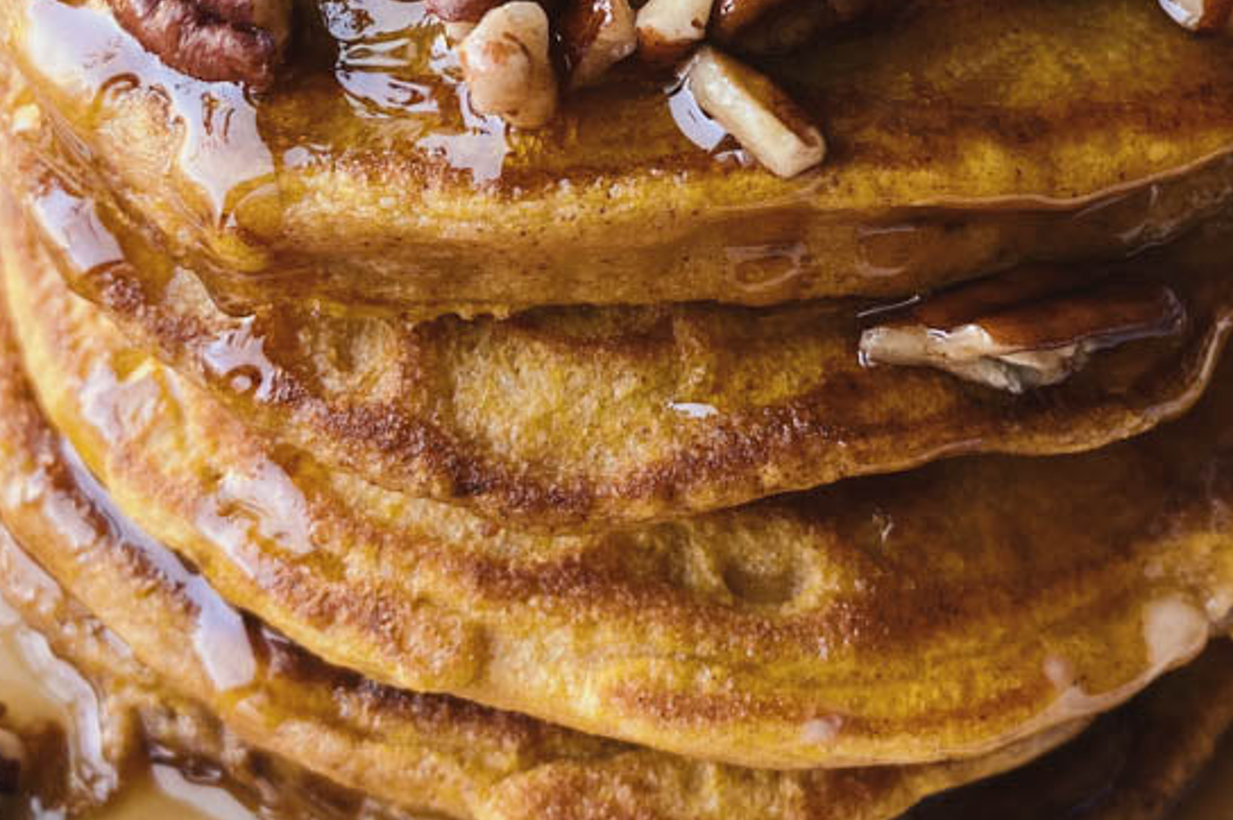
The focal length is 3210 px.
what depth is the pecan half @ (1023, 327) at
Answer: Roughly 26.1 cm.
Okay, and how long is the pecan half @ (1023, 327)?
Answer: Roughly 2.7 cm.
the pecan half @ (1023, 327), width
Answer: Roughly 1.0 cm.
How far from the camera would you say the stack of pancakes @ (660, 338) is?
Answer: Roughly 26.9 cm.
